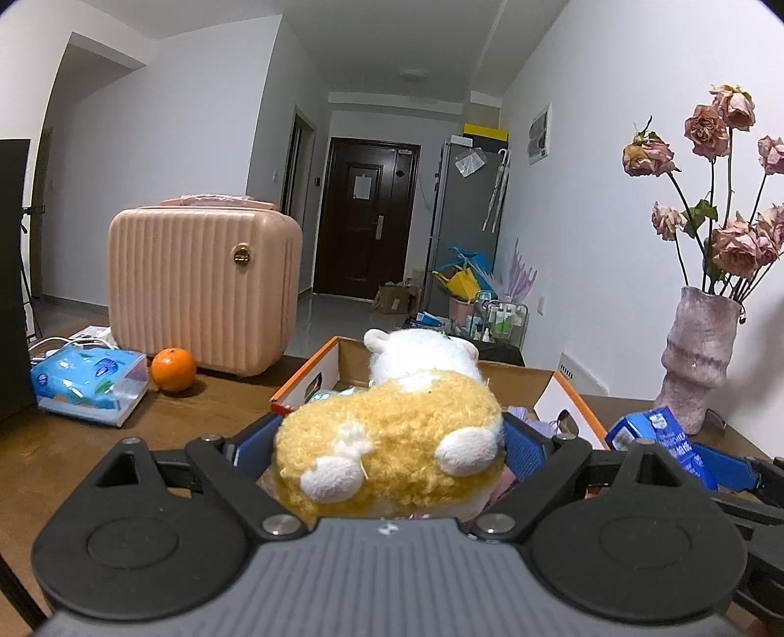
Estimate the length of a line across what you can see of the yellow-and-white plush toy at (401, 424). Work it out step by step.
Actual size ≈ 7.9 cm
Endpoints: (279, 428), (501, 422)
Apparent size = √((501 - 279)² + (428 - 422)²) = 222 px
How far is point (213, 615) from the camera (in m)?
0.034
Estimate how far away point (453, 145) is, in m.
2.749
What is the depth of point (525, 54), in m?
2.142
